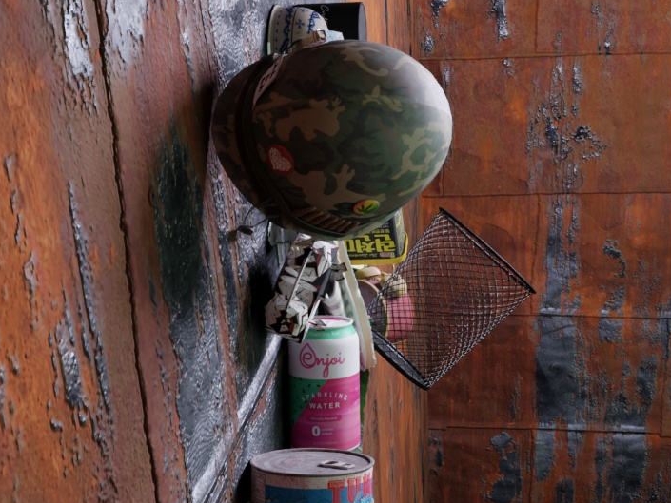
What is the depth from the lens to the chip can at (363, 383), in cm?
129.8
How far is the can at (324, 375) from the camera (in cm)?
109.1
